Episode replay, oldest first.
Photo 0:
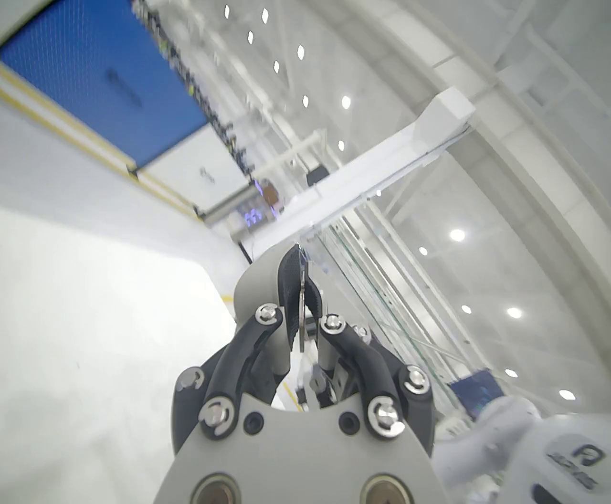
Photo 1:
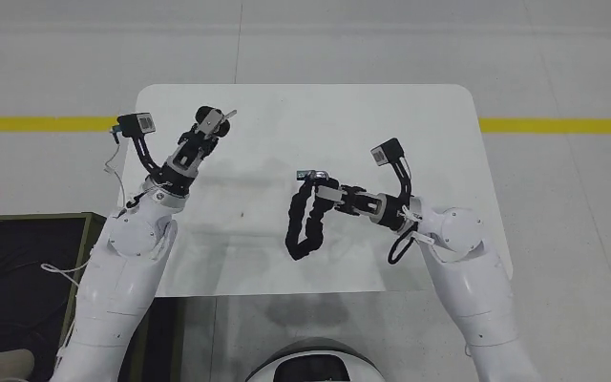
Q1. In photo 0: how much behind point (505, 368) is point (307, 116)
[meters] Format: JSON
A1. {"value_m": 1.30}

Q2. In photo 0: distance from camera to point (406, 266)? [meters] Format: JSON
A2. {"value_m": 5.83}

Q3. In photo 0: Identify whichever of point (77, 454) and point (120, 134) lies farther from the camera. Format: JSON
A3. {"value": "point (120, 134)"}

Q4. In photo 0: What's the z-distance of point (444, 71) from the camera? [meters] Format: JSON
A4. {"value_m": 3.43}

